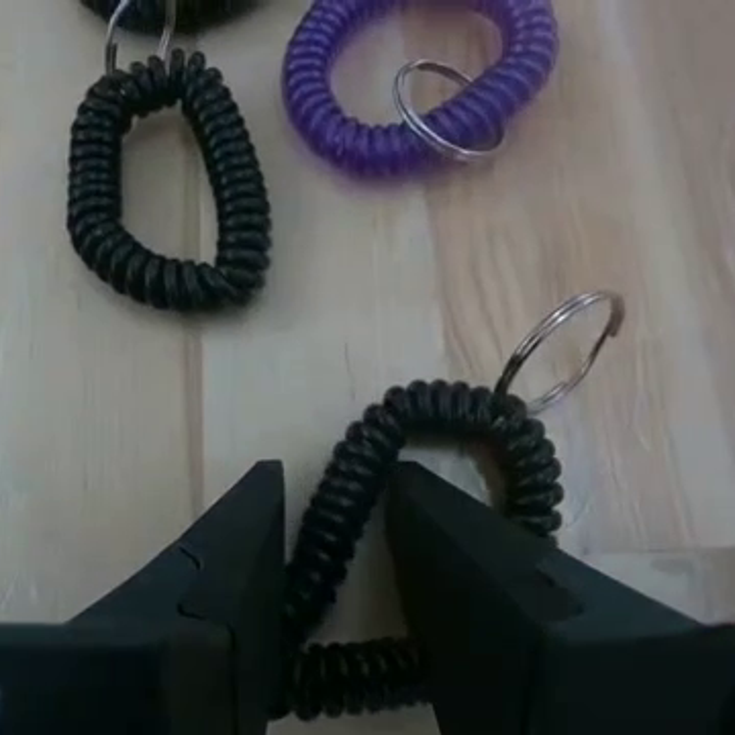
how far ahead along the gripper direction is the purple keychain seen at (376, 152)
[cm] Just the number. 1
Side of the black spring keychain seen at (176, 284) with respect to the end effector: left or right? left
How far must the end effector travel sideways and vertically to aim directly at the purple keychain seen at (376, 152)? [cm] Just the number. Use signs: + is right and up. [1, 5]
How far should the fingers shift up or down, in the wrist frame, to be in line with the black spring keychain seen at (176, 284)? [cm] Just the number. Positive means up. 3
